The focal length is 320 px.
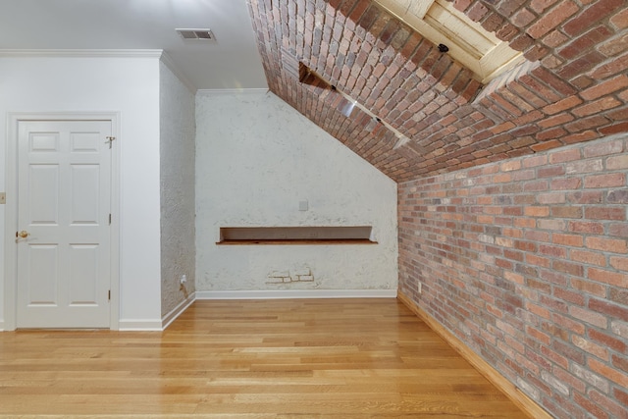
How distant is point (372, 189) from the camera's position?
4.04 m

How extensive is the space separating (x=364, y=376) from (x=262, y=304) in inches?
71.5

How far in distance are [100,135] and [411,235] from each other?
3307 mm

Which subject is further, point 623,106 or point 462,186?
point 462,186

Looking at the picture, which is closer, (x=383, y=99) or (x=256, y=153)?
(x=383, y=99)

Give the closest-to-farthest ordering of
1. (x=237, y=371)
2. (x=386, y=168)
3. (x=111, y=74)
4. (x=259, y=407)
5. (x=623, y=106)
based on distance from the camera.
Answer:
(x=623, y=106), (x=259, y=407), (x=237, y=371), (x=111, y=74), (x=386, y=168)

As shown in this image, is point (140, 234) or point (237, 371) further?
point (140, 234)

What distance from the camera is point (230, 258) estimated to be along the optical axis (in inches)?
156

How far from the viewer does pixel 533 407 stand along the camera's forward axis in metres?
1.76

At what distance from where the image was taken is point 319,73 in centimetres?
262

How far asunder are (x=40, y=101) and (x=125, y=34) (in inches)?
43.1

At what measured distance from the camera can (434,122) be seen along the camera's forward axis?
2.12m

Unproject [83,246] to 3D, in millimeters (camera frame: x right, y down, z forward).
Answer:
(-2147, 348, 2998)

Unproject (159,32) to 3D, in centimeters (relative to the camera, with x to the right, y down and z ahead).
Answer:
(-128, -146, 266)

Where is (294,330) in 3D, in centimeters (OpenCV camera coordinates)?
(-18, 111, 296)

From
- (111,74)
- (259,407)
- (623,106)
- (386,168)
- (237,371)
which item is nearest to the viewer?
(623,106)

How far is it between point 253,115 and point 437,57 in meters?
2.71

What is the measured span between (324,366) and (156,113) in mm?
2656

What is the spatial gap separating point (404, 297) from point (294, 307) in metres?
1.30

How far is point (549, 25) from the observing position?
108 centimetres

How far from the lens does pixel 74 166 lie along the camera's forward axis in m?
3.00

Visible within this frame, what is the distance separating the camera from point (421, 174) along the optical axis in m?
3.21

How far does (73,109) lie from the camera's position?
2.98 metres
